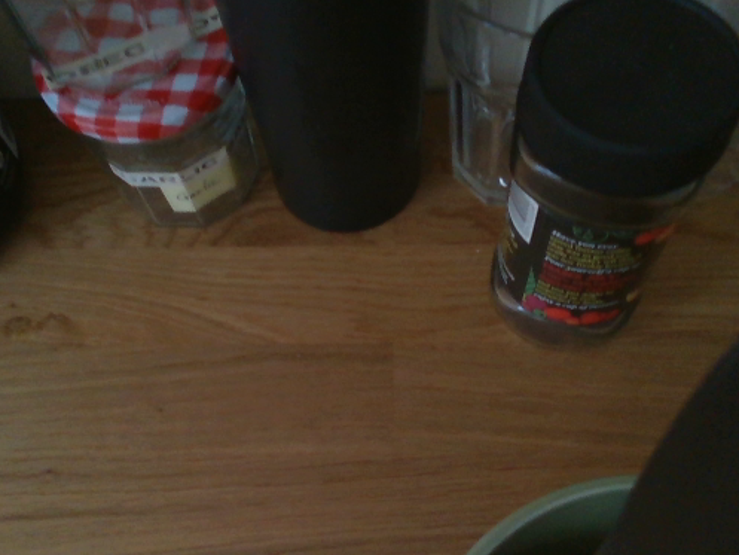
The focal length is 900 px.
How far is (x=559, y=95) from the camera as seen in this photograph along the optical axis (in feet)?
0.859

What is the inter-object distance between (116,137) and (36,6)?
0.055 meters

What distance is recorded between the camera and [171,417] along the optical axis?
1.271 feet

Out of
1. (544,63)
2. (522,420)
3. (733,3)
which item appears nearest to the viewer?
(544,63)

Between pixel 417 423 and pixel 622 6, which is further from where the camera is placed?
pixel 417 423

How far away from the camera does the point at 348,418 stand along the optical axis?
385 mm

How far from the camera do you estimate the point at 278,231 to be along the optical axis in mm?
425

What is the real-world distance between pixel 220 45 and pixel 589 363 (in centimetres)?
20.4

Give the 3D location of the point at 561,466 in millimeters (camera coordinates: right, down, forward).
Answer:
(79, 78, 374)

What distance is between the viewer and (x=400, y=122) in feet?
1.184

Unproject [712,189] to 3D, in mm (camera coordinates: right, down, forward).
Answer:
(159, -41, 424)

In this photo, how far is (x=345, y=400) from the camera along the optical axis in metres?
0.389

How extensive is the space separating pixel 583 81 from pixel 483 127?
110 mm

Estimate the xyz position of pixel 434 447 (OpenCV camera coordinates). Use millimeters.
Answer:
(27, 71, 379)

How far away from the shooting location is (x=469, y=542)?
1.190ft

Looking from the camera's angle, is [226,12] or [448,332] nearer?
[226,12]

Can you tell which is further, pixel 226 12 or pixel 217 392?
pixel 217 392

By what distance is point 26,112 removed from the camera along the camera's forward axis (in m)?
0.458

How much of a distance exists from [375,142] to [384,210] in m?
0.058

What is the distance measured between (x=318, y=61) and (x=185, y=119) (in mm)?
68

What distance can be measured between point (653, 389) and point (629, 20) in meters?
0.176

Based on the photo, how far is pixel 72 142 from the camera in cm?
44.9

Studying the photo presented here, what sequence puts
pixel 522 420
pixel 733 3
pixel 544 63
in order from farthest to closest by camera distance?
pixel 522 420, pixel 733 3, pixel 544 63
